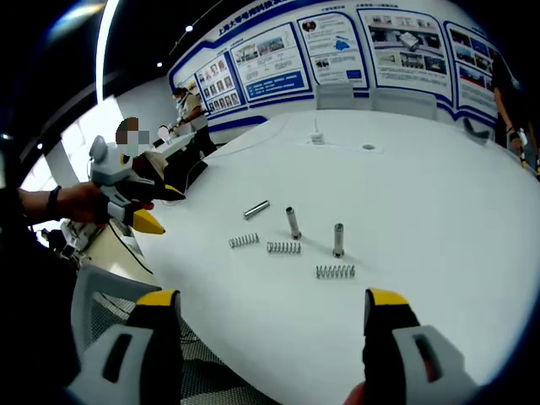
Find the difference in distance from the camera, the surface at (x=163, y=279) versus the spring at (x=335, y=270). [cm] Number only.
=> 6.3
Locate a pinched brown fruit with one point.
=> Not in frame
